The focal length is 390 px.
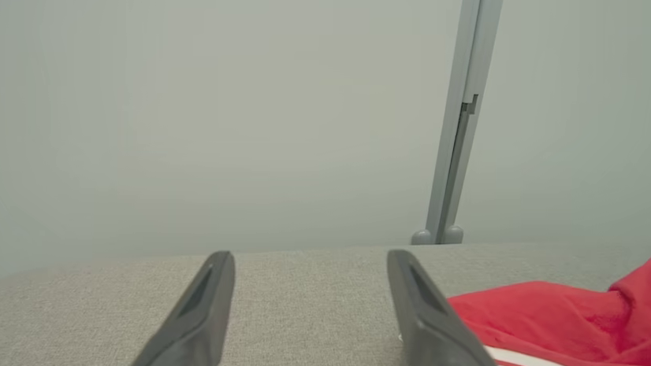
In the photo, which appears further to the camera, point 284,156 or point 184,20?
point 284,156

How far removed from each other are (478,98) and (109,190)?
672 millimetres

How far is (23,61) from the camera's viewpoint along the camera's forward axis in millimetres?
594

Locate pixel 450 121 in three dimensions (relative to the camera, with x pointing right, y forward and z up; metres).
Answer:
(0.225, 0.719, 0.108)

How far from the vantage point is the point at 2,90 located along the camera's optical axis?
60.4 cm

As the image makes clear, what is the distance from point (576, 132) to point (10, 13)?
0.96m

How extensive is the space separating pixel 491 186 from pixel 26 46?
830 millimetres

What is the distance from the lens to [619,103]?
73.9 centimetres

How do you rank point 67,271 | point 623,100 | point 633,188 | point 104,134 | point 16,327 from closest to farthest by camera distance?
1. point 16,327
2. point 67,271
3. point 104,134
4. point 623,100
5. point 633,188

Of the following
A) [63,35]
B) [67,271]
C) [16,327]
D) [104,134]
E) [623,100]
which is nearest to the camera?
[16,327]

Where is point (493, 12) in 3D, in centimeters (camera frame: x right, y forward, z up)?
(27.3, 66.6, 27.6)

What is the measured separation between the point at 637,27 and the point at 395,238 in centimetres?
55.8

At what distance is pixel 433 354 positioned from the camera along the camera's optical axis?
72 millimetres

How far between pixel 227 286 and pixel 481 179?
0.76m

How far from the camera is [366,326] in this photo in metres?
0.32

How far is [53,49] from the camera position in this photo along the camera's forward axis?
23.46 inches

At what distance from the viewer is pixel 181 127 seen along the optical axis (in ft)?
2.17

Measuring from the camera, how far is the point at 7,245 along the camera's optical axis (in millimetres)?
690

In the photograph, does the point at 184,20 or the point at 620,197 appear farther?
the point at 620,197

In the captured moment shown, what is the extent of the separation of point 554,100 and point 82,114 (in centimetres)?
81.5

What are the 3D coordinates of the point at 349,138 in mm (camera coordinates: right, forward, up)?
(43, 704, 77)

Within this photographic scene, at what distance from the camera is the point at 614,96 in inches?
28.89

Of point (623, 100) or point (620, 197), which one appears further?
point (620, 197)
